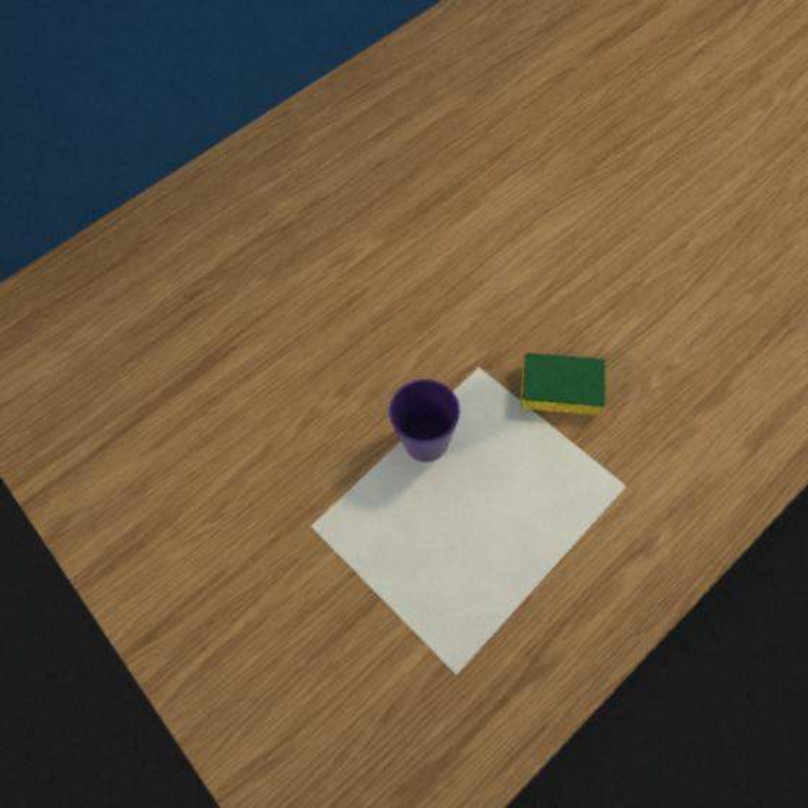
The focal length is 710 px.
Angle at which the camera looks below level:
64°
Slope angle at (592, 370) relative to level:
0°
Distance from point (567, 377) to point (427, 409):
15cm
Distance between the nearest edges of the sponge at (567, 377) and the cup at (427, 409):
8cm
